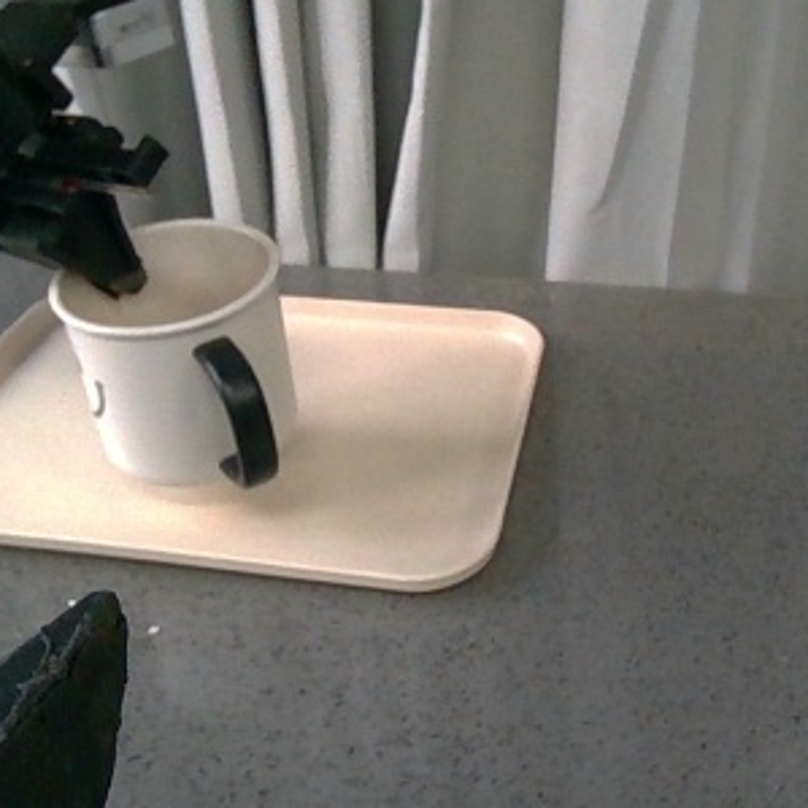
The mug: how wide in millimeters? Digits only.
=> 83
